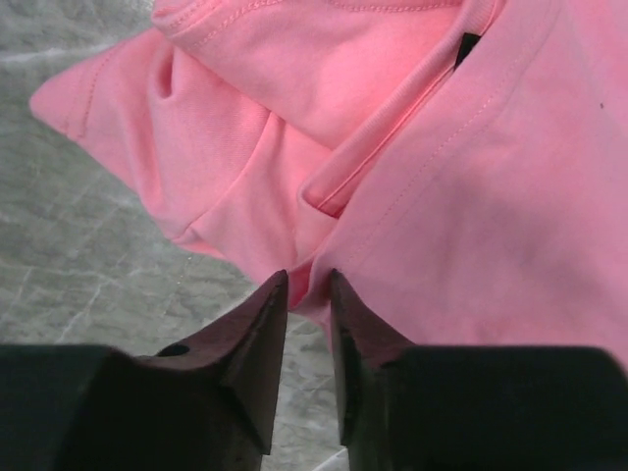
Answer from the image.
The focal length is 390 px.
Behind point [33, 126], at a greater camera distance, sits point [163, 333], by 1.1 inches.
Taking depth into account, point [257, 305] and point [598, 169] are 5.3 inches apart.
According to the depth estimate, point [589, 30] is 5.4 inches from the camera.
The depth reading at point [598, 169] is 5.7 inches.
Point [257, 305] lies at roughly 4.2 inches from the camera.
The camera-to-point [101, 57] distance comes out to 5.9 inches.
